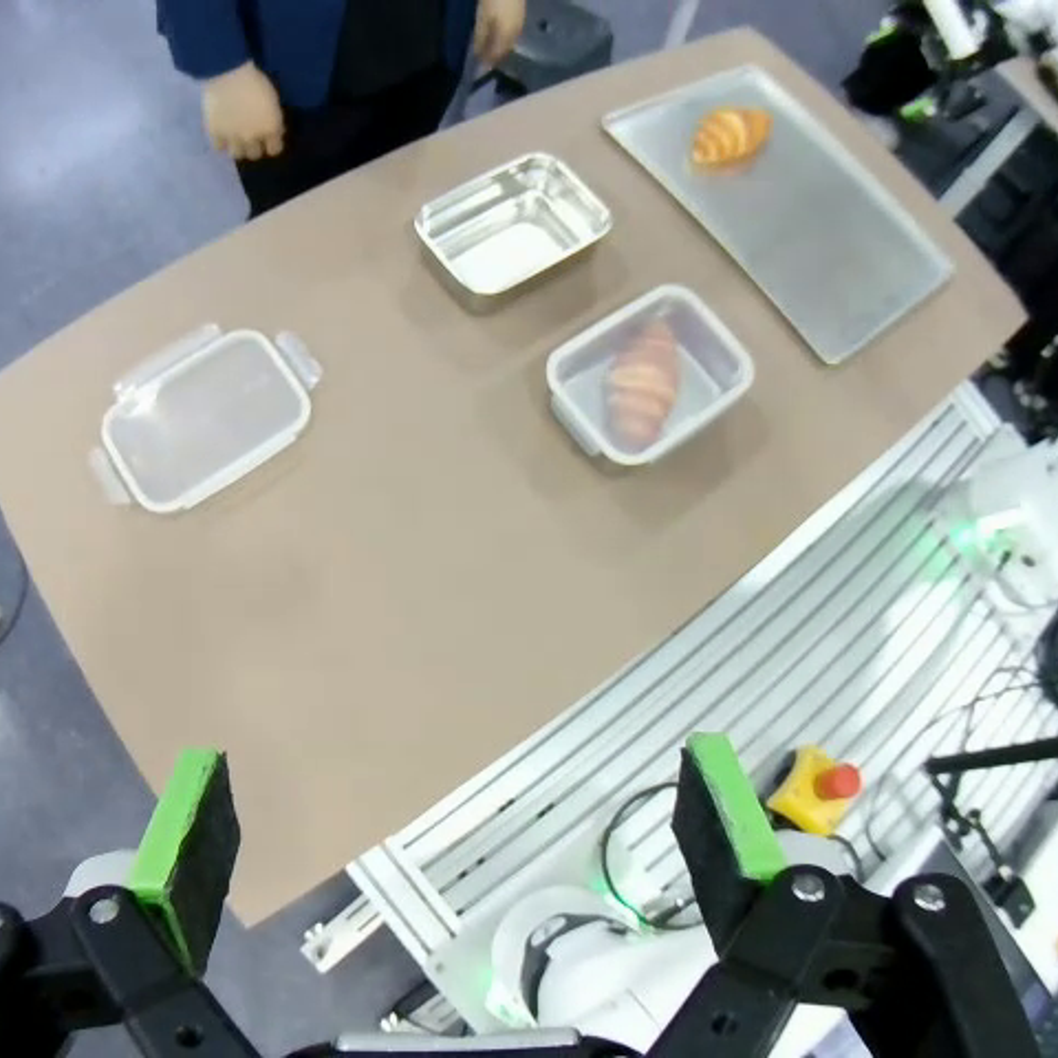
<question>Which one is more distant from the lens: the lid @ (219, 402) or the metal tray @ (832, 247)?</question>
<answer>metal tray</answer>
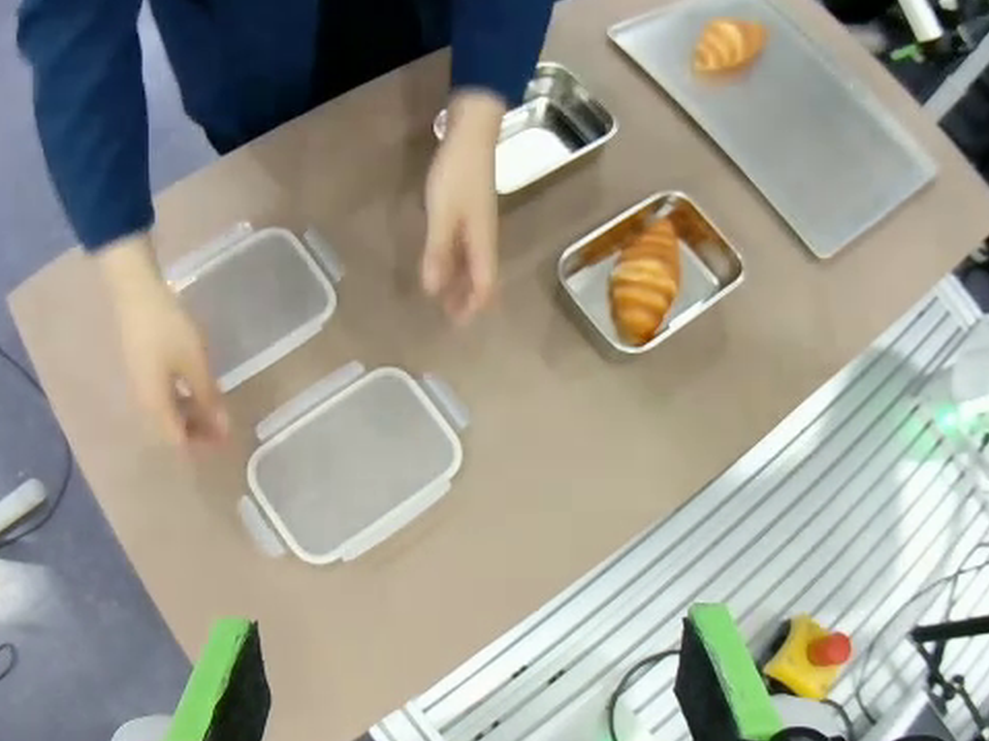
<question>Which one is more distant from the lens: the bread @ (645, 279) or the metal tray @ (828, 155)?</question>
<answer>metal tray</answer>
